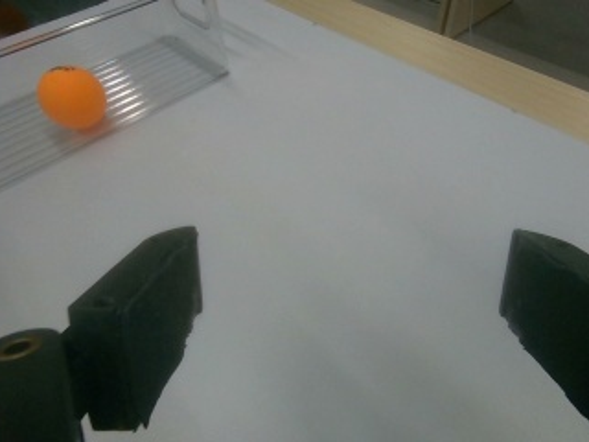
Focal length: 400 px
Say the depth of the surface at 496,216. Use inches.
Its depth is about 8.7 in.
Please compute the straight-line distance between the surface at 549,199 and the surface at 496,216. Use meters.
Roughly 0.036 m in a straight line.
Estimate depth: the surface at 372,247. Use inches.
Estimated at 8.4 in.
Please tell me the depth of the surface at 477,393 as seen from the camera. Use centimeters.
It's roughly 16.5 cm from the lens.
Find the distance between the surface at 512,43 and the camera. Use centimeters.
Roughly 155.2 cm from the viewpoint.
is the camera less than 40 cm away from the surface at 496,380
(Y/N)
Y
